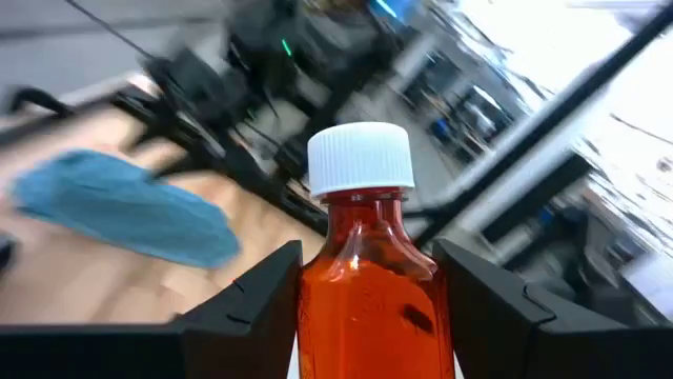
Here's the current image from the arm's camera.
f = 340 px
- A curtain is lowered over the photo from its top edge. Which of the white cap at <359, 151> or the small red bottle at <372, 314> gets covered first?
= the white cap
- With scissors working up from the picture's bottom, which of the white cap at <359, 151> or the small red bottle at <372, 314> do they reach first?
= the small red bottle
